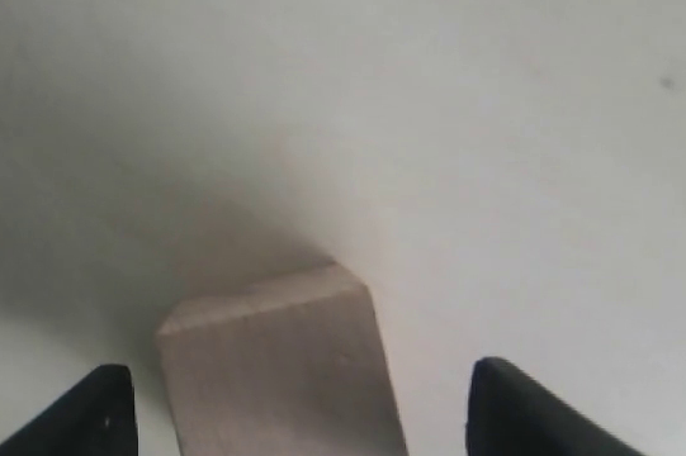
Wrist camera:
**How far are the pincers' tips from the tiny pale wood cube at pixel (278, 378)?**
~0.6 inches

